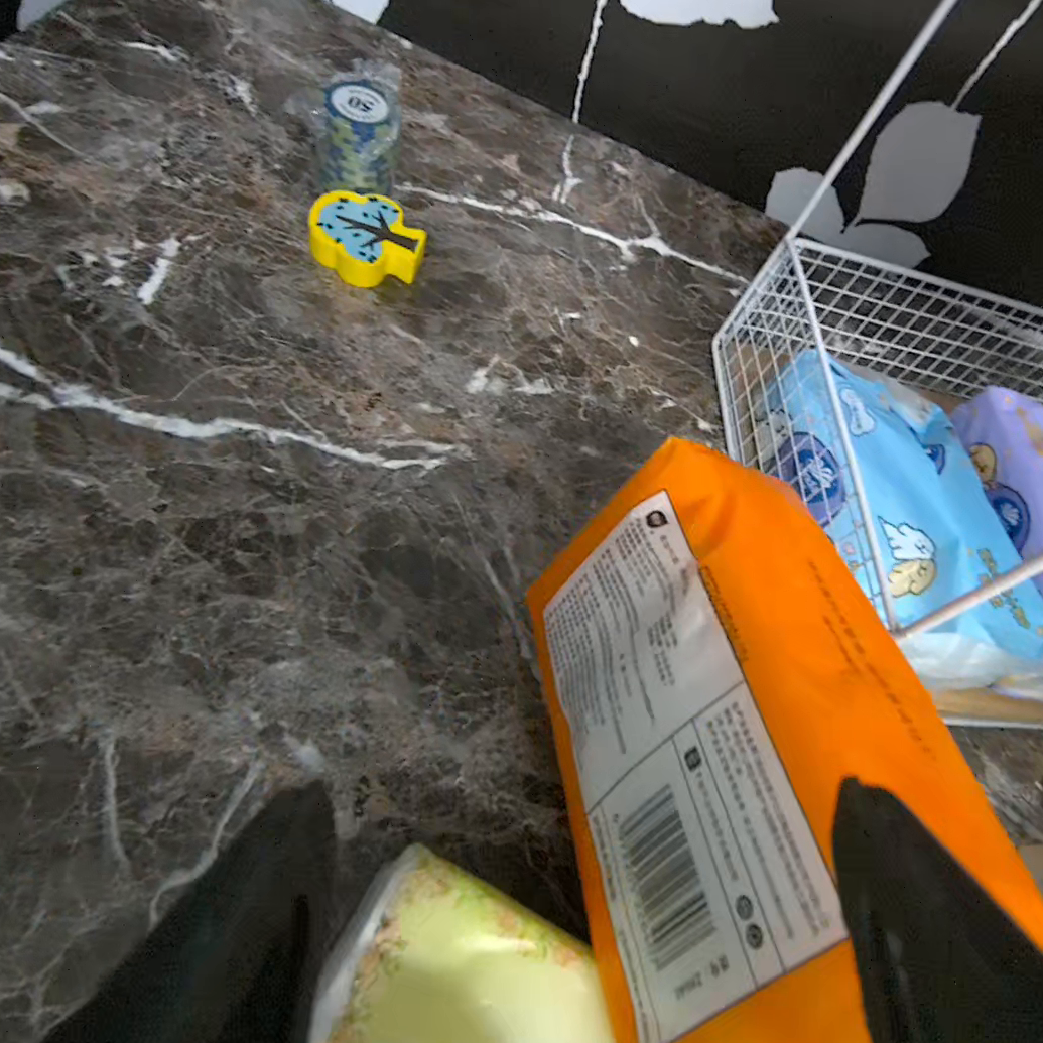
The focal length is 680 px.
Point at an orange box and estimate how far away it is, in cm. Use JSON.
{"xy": [731, 688], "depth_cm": 18.6}
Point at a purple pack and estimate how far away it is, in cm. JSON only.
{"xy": [1040, 458], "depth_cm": 32.8}
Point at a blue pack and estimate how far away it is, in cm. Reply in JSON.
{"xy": [939, 533], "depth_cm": 29.2}
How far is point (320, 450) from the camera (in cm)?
28.5
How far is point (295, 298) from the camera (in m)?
0.321
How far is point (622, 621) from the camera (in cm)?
22.6
